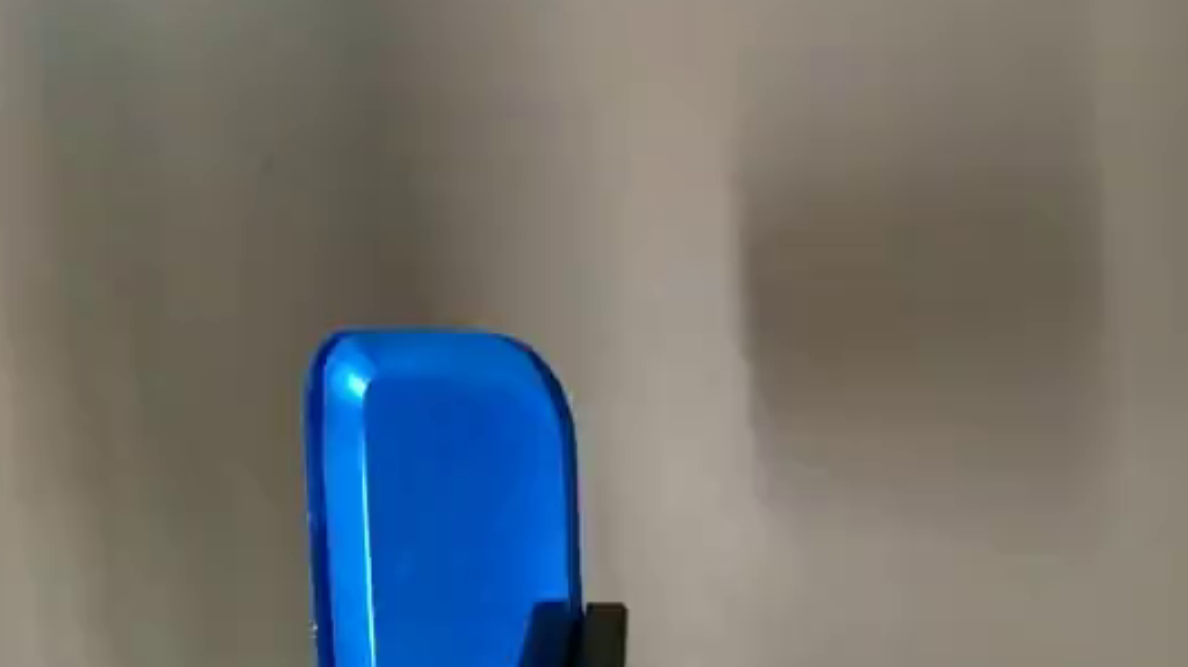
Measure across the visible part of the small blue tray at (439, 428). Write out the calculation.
Physical size ≈ 5.5 cm
Opposite edges: (312, 543), (576, 532)
Size in pixels = sqrt((576 - 312)^2 + (543 - 532)^2) = 264 px
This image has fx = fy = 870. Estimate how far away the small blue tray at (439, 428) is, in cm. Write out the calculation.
Depth = focal length * physical size / size in pixels = 870 * 5.5 / 264 = 18.1 cm
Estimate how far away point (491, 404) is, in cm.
16.5
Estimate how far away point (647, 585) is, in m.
0.315
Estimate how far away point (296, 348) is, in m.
0.387
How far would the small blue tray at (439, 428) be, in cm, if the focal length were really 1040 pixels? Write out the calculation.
Depth = focal length * physical size / size in pixels = 1040 * 5.5 / 264 = 21.7 cm
